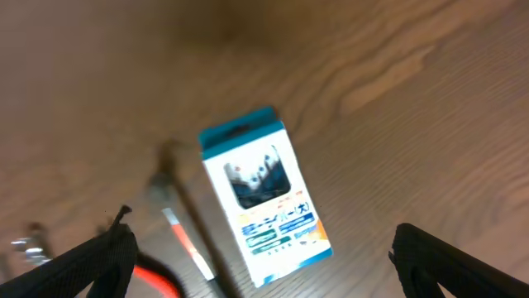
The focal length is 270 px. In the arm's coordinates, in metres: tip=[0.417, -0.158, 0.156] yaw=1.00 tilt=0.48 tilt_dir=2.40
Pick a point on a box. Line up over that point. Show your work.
Box: pixel (263, 194)
Spot straight below the gripper: (248, 194)
Gap right in the picture ≈ 0.014 m
Gap up in the picture ≈ -0.001 m
Picture right, in the arm's axes = (cos(yaw), sin(yaw)) = (cos(1.00), sin(1.00)) = (0.540, 0.841)
Picture up, in the arm's axes = (-sin(yaw), cos(yaw)) = (-0.841, 0.540)
Move = gap right · picture right + gap up · picture up = 0.014 · (0.540, 0.841) + (-0.001) · (-0.841, 0.540) = (0.008, 0.011) m
Goal = tip + move = (0.417, -0.158) + (0.008, 0.011) = (0.425, -0.147) m
Distance to move = √(0.008² + 0.011²) = 0.014 m
Lined up already (within 0.02 m)? 0.014 < 0.02, so yes
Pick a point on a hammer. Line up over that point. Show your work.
Hammer: pixel (186, 236)
Spot straight below the gripper: (248, 194)
Gap right in the picture ≈ -0.057 m
Gap up in the picture ≈ -0.043 m
Picture right, in the arm's axes = (cos(yaw), sin(yaw)) = (cos(1.00), sin(1.00)) = (0.540, 0.841)
Picture up, in the arm's axes = (-sin(yaw), cos(yaw)) = (-0.841, 0.540)
Move = gap right · picture right + gap up · picture up = -0.057 · (0.540, 0.841) + (-0.043) · (-0.841, 0.540) = (0.005, -0.071) m
Goal = tip + move = (0.417, -0.158) + (0.005, -0.071) = (0.422, -0.229) m
Distance to move = √(0.005² + (-0.071)²) = 0.071 m
Lined up already (within 0.02 m)? 0.071 ≥ 0.02, so no
